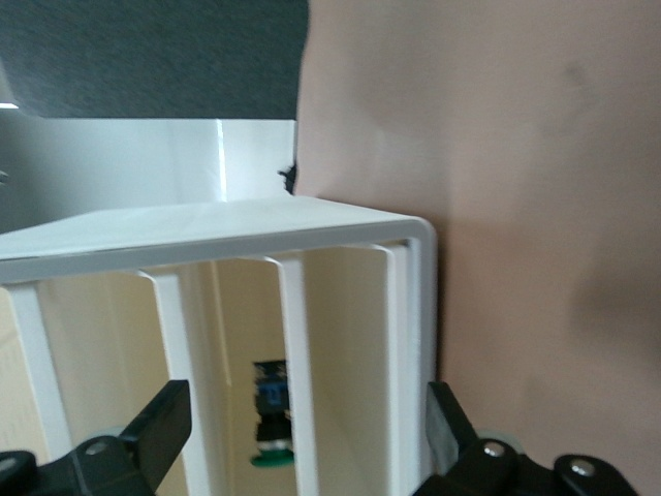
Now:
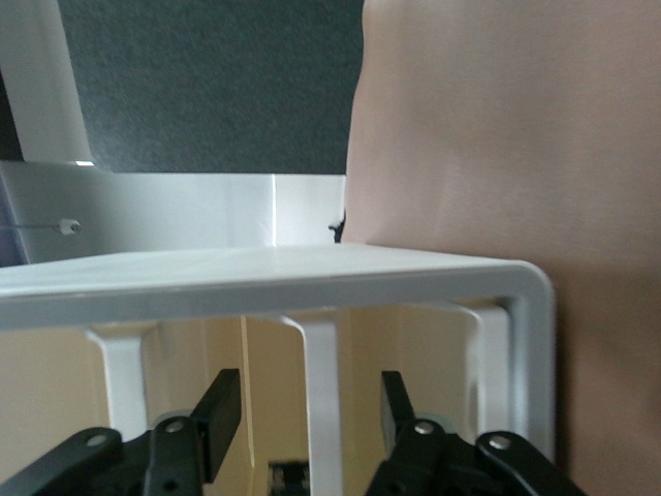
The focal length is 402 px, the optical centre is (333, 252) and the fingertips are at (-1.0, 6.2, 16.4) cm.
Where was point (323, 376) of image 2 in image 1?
[294, 294]
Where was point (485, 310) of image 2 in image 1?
[395, 247]
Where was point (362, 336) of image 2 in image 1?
[317, 269]
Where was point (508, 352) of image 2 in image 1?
[409, 274]
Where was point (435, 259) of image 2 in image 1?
[364, 215]
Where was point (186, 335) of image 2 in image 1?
[188, 271]
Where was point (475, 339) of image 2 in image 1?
[389, 266]
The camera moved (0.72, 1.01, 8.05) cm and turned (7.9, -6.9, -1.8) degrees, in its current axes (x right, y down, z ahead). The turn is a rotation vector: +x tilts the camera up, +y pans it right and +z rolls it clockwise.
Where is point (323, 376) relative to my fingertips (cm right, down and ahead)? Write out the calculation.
In image 1: (294, 294)
Lens distortion: small
With the camera's turn undone = (294, 294) rotated by (-7.9, 6.9, 1.8) degrees = (340, 350)
Parallax in y = 350 − 376 = -26 px
Pixels from centre = 350 − 252 = 98 px
Depth = (focal length × move down − pixels from centre × move ahead) / parallax = (402 × 1.01 − 98 × 8.05) / (-26) = (406.02 − 788.9) / (-26) = -382.88 / (-26) = 14.7 cm
Right of the camera = (x − centre x) × depth / focal length = (323 − 333) × 14.7 / 402 = -0.4 cm
Down from the camera = (y − centre y) × depth / focal length = (376 − 252) × 14.7 / 402 = 4.5 cm
Offset = (right, down, depth) − fingertips = (-0.4, 4.5, 14.7) − (-1.0, 6.2, 16.4) = (0.6, -1.7, -1.7) cm
Between the fingers? maybe
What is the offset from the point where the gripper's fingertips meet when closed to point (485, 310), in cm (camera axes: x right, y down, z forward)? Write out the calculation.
In image 1: (395, 247)
Lens distortion: small
With the camera's turn undone = (395, 247) rotated by (-7.9, 6.9, 1.8) degrees = (446, 306)
Parallax in x = 446 − 485 = -39 px
Pixels from centre = 446 − 333 = 113 px
Depth = (focal length × move right − pixels from centre × move ahead) / parallax = (402 × 0.72 − 113 × 8.05) / (-39) = (289.44 − 909.65) / (-39) = -620.21 / (-39) = 15.9 cm
Right of the camera = (x − centre x) × depth / focal length = (485 − 333) × 15.9 / 402 = 6.0 cm
Down from the camera = (y − centre y) × depth / focal length = (310 − 252) × 15.9 / 402 = 2.3 cm
Offset = (right, down, depth) − fingertips = (6.0, 2.3, 15.9) − (-1.0, 6.2, 16.4) = (7.0, -3.9, -0.5) cm
Between the fingers? no
